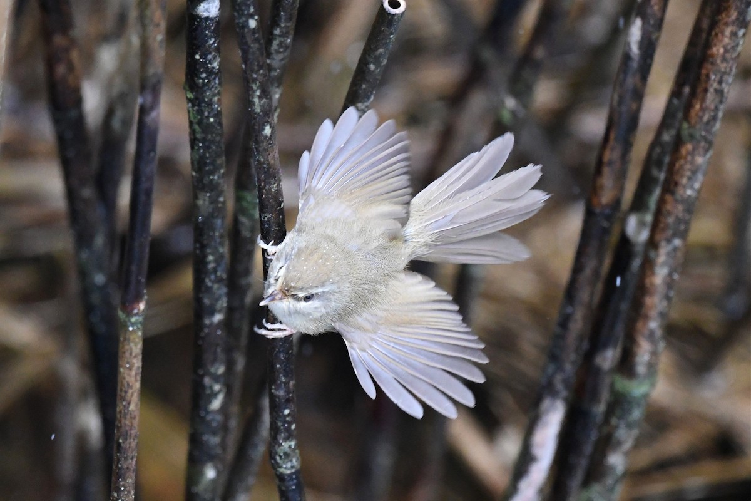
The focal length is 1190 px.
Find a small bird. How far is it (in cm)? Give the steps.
Pixel: (380, 249)
Opposite edges: (387, 394), (394, 123)
Span in the image = sqrt((394 - 387)**2 + (394 - 123)**2) = 271 px
Actual span ~ 10.3 cm
Distance = focal length * actual span / span in the image = 1190 * 10.3 / 271 = 45.2 cm
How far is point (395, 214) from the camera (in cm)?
46.8
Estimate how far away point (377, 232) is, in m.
0.472
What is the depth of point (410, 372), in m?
0.423
